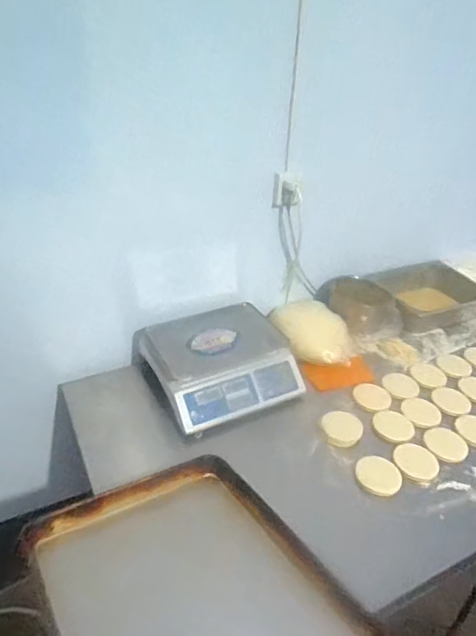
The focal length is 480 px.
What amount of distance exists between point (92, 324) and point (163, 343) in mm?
354

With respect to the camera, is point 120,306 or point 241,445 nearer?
point 241,445

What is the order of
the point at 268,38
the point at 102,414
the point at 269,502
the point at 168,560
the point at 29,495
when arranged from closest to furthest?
the point at 168,560 → the point at 269,502 → the point at 268,38 → the point at 102,414 → the point at 29,495

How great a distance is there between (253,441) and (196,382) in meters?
0.19

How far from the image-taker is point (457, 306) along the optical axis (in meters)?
1.54

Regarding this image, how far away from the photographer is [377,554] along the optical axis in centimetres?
88.8

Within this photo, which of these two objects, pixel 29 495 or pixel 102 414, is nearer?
pixel 102 414

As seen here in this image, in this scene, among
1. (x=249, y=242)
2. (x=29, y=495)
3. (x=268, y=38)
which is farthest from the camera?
(x=29, y=495)

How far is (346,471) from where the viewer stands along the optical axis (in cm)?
104.5

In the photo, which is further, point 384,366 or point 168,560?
point 384,366

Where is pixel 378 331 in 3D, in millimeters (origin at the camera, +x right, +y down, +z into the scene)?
(433, 41, 1485)

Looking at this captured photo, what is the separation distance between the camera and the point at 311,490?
1.01 m

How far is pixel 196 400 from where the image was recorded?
113.3cm

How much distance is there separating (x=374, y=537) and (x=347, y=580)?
0.11m

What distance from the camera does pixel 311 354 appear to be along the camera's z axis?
136.1cm

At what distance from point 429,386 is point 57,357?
1.10 meters

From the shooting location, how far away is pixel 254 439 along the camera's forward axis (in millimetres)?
1119

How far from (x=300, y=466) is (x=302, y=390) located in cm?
22.5

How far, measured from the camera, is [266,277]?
1.45 meters

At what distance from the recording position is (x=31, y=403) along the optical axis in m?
1.49

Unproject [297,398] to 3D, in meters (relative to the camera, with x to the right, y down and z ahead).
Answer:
(0.151, 0.201, 1.216)

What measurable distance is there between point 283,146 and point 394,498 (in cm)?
88.5

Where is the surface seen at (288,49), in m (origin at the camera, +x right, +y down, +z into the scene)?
(0.116, -0.612, 1.104)
